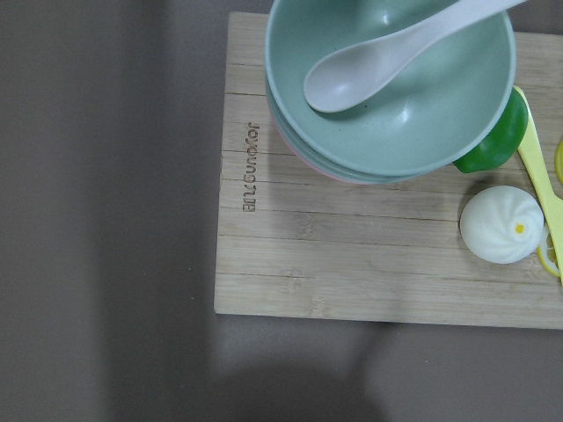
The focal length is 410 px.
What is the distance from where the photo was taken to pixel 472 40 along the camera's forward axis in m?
0.24

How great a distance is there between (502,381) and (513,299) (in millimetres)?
73

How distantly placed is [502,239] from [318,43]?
0.19 meters

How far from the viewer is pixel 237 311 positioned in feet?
1.07

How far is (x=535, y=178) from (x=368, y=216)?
0.14m

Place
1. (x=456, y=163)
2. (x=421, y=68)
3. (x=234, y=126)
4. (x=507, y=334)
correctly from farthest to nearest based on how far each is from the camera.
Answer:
(x=507, y=334), (x=234, y=126), (x=456, y=163), (x=421, y=68)

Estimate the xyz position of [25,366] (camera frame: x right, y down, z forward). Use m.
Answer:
(-0.215, 0.131, 0.339)

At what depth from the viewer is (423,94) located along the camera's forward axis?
0.27 meters

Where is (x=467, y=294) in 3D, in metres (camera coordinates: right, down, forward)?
(0.150, 0.069, 0.329)

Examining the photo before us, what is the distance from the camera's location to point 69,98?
32.9 cm

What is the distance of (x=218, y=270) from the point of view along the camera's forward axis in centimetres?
32.4

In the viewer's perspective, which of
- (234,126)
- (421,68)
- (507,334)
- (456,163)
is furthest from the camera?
(507,334)

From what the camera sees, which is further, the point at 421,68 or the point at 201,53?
the point at 201,53

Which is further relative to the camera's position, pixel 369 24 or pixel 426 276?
pixel 426 276

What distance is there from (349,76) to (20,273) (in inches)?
11.93

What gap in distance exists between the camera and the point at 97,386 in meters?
0.34

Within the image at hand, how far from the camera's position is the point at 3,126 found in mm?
329

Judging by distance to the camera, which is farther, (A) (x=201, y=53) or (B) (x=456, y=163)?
(A) (x=201, y=53)

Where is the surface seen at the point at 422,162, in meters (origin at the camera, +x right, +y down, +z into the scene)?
(0.077, -0.026, 0.224)

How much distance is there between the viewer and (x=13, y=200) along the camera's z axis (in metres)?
0.33

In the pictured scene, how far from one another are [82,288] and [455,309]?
0.31m

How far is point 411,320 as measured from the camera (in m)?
0.33

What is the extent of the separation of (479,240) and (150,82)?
0.28 m
